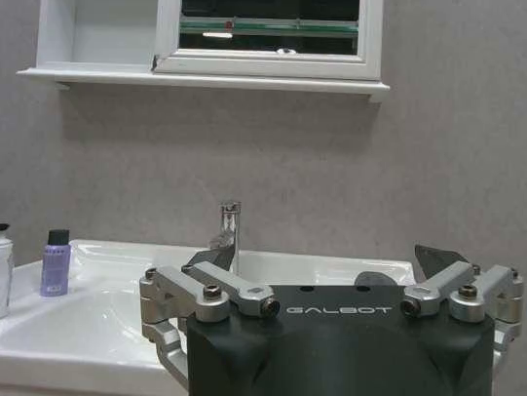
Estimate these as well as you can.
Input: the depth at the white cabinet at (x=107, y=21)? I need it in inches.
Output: Around 36.3in.
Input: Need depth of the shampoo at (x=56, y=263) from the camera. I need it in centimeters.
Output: 70.7cm from the camera.
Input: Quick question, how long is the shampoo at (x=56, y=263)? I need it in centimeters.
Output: 12.3cm.
